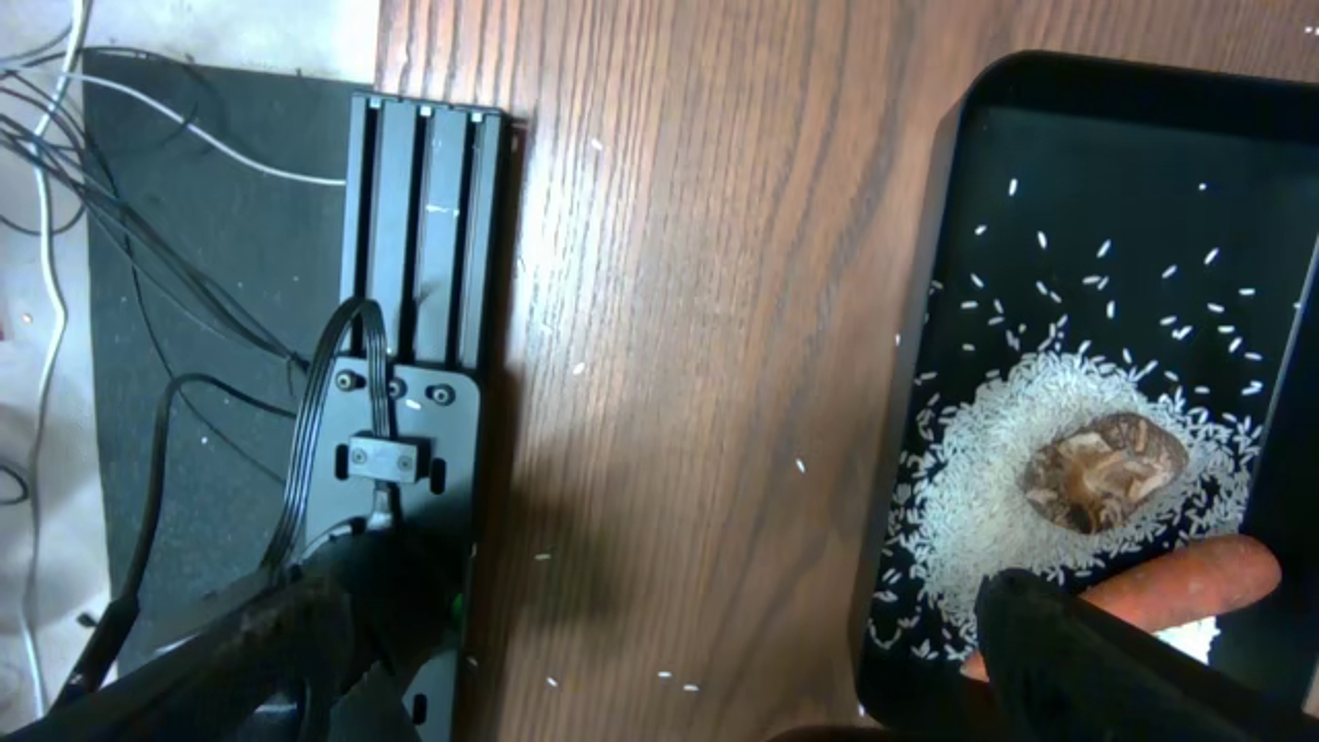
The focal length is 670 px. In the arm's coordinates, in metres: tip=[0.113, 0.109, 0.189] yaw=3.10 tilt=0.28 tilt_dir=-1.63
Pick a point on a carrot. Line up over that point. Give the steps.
Carrot: at (1216, 576)
Spot straight below the gripper: (660, 368)
Offset right in the picture ≈ 0.234 m
Offset up in the picture ≈ -0.079 m
Picture right, in the arm's axes = (cos(yaw), sin(yaw)) = (cos(3.10), sin(3.10)) = (-0.999, 0.042)
Picture up, in the arm's axes = (-sin(yaw), cos(yaw)) = (-0.042, -0.999)
Move = offset right × picture right + offset up × picture up = 0.234 × (-0.999, 0.042) + (-0.079) × (-0.042, -0.999) = (-0.230, 0.089) m
Target = tip + move = (0.113, 0.109) + (-0.230, 0.089) = (-0.117, 0.198) m
Distance to move = √((-0.230)² + 0.089²) = 0.247 m
Lined up before moving (within 0.02 m)? 0.247 ≥ 0.02, so no
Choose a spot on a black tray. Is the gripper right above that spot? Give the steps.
Black tray: at (1161, 157)
Spot straight below the gripper: (660, 368)
Offset right in the picture ≈ 0.204 m
Offset up in the picture ≈ 0.093 m
Picture right, in the arm's axes = (cos(yaw), sin(yaw)) = (cos(3.10), sin(3.10)) = (-0.999, 0.042)
Picture up, in the arm's axes = (-sin(yaw), cos(yaw)) = (-0.042, -0.999)
Move = offset right × picture right + offset up × picture up = 0.204 × (-0.999, 0.042) + 0.093 × (-0.042, -0.999) = (-0.208, -0.084) m
Target = tip + move = (0.113, 0.109) + (-0.208, -0.084) = (-0.095, 0.025) m
Distance to move = √((-0.208)² + (-0.084)²) = 0.224 m
Lined up (within 0.02 m)? 0.224 ≥ 0.02, so no
